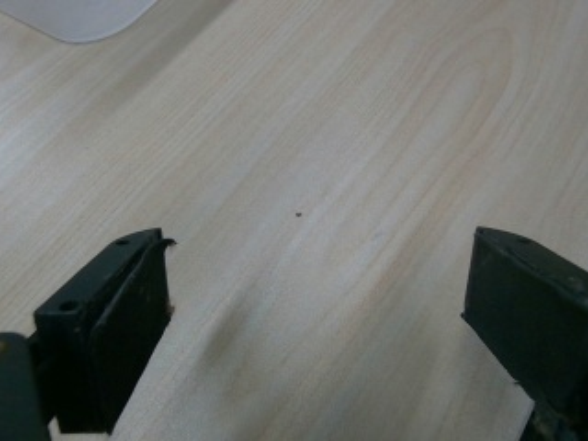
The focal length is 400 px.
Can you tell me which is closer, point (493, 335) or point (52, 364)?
point (52, 364)

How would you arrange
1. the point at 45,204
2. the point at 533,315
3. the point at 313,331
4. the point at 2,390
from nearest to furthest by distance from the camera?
the point at 2,390
the point at 533,315
the point at 313,331
the point at 45,204

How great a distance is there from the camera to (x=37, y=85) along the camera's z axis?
181 mm

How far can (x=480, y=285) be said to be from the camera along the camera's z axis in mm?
89

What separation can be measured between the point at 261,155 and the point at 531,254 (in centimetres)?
9.8

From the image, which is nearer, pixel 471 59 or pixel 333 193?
pixel 333 193

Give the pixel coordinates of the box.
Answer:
(70, 15)

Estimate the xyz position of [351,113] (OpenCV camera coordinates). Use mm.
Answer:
(22, -42, 156)

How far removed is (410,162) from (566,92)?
0.066 m

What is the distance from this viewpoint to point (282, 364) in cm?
11.8

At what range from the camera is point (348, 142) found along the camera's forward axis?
0.492ft

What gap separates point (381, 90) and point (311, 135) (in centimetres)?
3.4

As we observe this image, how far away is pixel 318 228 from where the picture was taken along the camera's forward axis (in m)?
0.136

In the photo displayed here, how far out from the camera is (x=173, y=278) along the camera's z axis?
0.436 ft

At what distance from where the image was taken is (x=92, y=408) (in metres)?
0.065

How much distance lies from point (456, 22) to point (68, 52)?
179 millimetres

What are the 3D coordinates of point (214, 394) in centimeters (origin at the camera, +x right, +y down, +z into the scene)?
(-2.3, 5.1, 11.6)

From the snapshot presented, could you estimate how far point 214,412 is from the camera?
114mm
